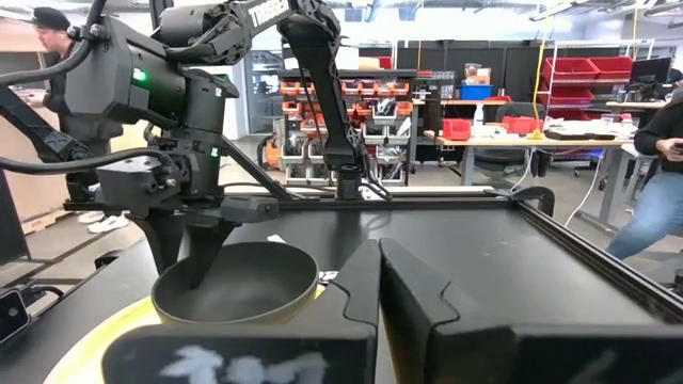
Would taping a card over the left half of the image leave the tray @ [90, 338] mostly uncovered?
no

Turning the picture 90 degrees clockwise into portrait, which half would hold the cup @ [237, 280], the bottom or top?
top

